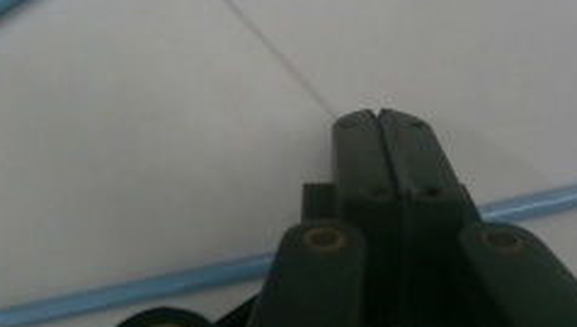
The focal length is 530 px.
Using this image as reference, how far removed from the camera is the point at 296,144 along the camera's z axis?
0.376ft

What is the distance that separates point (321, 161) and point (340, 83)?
0.018m

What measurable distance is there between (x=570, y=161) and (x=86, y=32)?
0.112 m

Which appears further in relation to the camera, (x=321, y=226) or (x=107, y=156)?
(x=107, y=156)

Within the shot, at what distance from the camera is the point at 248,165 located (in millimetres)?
115

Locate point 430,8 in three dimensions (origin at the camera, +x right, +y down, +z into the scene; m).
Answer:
(0.032, -0.035, 0.116)

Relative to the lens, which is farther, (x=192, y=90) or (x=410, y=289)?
(x=192, y=90)

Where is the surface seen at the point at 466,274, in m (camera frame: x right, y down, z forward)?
(0.023, 0.014, 0.067)

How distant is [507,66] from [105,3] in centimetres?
9.3

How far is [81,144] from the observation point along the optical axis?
0.119m

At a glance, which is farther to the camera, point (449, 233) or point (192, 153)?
point (192, 153)

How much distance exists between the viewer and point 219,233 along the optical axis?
11.3cm

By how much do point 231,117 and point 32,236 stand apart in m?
0.049

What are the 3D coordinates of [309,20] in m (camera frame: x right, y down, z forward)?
(0.005, -0.033, 0.119)

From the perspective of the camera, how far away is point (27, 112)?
122 millimetres

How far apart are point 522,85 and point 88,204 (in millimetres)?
98

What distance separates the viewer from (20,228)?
0.386 feet

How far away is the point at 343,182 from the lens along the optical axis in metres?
0.077

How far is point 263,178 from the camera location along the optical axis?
0.114 meters

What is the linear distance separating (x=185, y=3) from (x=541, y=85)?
0.083 m

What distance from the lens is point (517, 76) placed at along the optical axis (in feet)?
0.368
